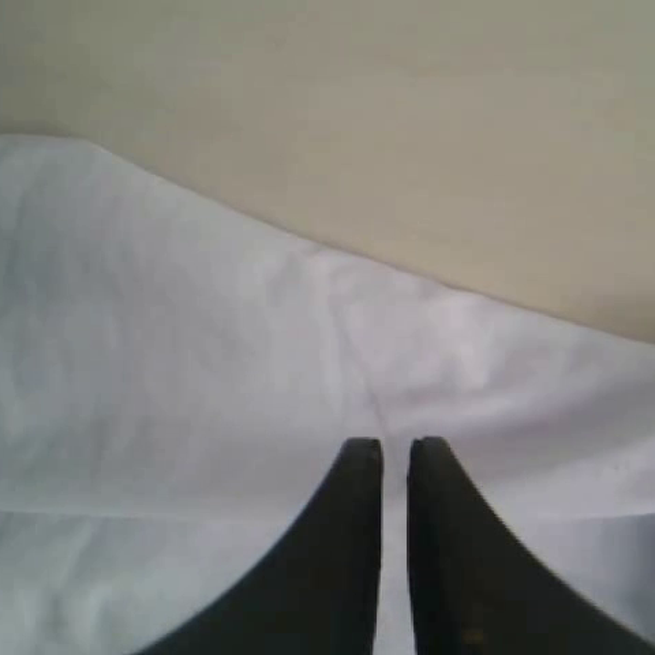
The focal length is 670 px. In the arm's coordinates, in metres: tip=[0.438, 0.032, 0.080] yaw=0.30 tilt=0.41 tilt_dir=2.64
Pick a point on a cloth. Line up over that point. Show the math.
Cloth: at (172, 360)
Going straight down, the gripper lands at: (478, 382)
Error right in the image: about -0.113 m
Error up in the image: about 0.000 m
Image right, in the arm's axes = (cos(yaw), sin(yaw)) = (cos(0.30), sin(0.30)) = (0.955, 0.296)
Image up, in the arm's axes = (-sin(yaw), cos(yaw)) = (-0.296, 0.955)
Move = error right * image right + error up * image up = -0.113 * (0.955, 0.296) + 0.000 * (-0.296, 0.955) = (-0.108, -0.033) m
Goal = tip + move = (0.438, 0.032) + (-0.108, -0.033) = (0.330, -0.001) m
Distance to move = sqrt((-0.108)^2 + (-0.033)^2) = 0.113 m
Already lined up (within 0.02 m)? 0.113 >= 0.02, so no
